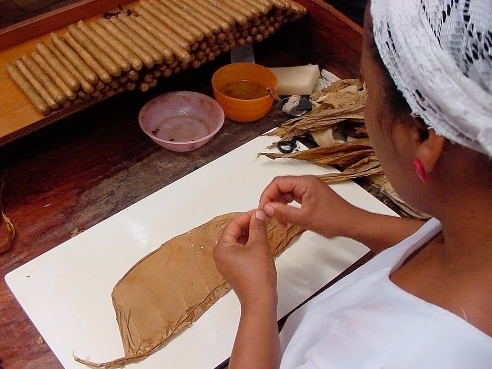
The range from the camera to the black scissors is 1.3 m.
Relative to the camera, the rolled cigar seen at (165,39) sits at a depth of 1.2 m.
